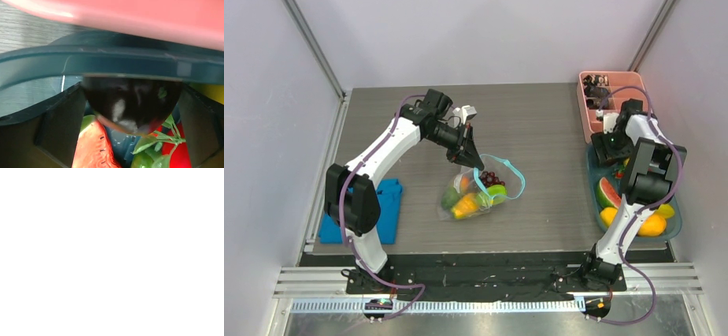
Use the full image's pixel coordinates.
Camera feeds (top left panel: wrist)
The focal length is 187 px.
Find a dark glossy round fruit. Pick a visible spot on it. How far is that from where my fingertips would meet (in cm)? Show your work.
Where the fingertips would meet: pixel (131, 86), depth ≈ 14.9 cm
Dark glossy round fruit: pixel (129, 102), depth ≈ 9.9 cm
Ahead = object depth - fingertip depth = 9.9 - 14.9 = -5.0 cm
Right of the fingertips ≈ 0.0 cm
Down from the fingertips ≈ 0.3 cm
Straight-line distance = sqrt(ahead^2 + right^2 + down^2) = sqrt((-5.0)^2 + 0.0^2 + 0.3^2) = 5.0 cm
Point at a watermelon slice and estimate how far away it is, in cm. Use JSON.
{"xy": [93, 155], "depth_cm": 19.8}
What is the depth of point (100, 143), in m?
0.195
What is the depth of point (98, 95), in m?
0.103
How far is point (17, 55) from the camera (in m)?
0.061
